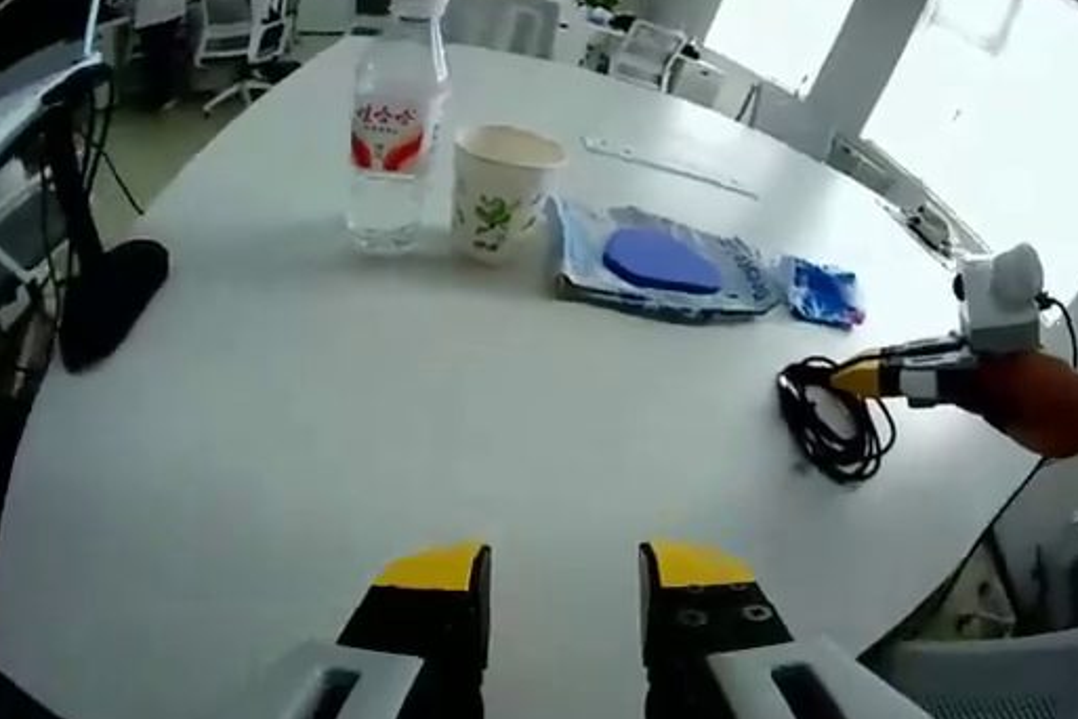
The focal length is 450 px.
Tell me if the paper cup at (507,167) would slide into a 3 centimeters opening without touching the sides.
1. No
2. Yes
1.
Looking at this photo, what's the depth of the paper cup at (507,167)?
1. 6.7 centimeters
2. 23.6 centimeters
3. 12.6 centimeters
2.
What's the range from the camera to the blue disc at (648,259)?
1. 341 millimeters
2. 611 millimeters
1.
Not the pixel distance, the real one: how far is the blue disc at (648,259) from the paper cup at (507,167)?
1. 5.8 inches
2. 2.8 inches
1.
